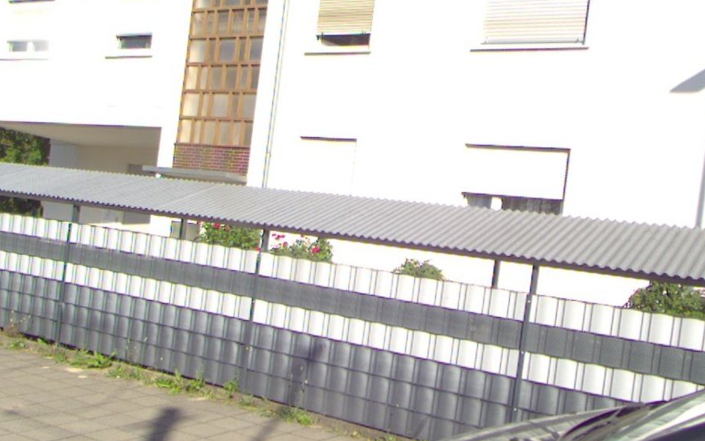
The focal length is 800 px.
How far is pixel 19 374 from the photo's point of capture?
7.36 meters

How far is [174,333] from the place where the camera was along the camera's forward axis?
7500mm

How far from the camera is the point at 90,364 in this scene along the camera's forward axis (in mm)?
7807

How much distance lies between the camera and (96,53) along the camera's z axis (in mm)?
17567

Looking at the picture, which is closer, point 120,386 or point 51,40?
point 120,386

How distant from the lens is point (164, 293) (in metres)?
7.62

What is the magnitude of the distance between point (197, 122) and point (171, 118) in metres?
0.55

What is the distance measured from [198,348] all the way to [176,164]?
9064mm

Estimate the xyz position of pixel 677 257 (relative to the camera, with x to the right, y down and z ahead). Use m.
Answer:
(2.23, 0.25, 5.37)

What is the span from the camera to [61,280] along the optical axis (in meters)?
8.47

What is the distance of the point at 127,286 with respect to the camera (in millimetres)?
7934

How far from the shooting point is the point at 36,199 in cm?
873

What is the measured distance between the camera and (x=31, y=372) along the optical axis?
749cm

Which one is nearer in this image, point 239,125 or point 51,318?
point 51,318

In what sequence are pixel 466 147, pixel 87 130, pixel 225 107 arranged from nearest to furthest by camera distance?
pixel 466 147
pixel 225 107
pixel 87 130

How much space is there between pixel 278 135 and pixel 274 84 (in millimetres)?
895

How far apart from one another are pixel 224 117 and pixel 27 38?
5.70 metres

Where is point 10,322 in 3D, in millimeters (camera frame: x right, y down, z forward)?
(-3694, 1070, 8804)

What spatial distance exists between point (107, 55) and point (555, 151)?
1013 cm

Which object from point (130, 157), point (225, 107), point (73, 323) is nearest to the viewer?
point (73, 323)

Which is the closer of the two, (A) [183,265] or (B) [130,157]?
(A) [183,265]

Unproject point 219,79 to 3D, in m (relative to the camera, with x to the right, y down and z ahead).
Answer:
(-2.73, -2.78, 16.98)

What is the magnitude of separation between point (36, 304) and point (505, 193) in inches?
269
